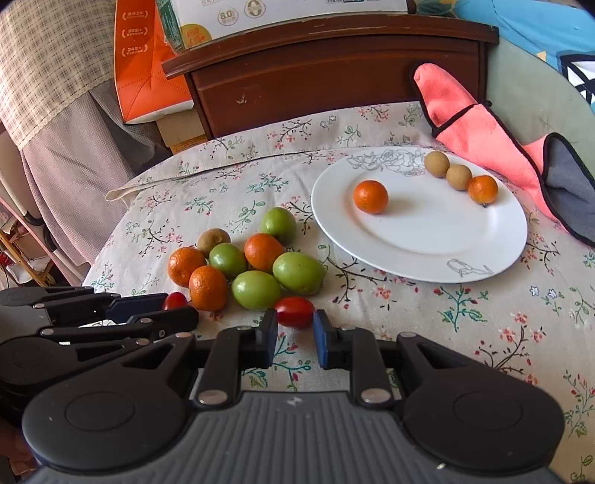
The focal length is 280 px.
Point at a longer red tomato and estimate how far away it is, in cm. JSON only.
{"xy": [294, 311], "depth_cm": 16.2}
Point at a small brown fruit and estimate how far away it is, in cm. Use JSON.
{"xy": [459, 175], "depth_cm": 22.4}
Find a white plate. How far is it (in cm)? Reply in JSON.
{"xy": [432, 234], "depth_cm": 20.3}
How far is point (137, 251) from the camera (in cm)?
27.6
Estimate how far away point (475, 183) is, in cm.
20.7
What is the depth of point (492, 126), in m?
0.259
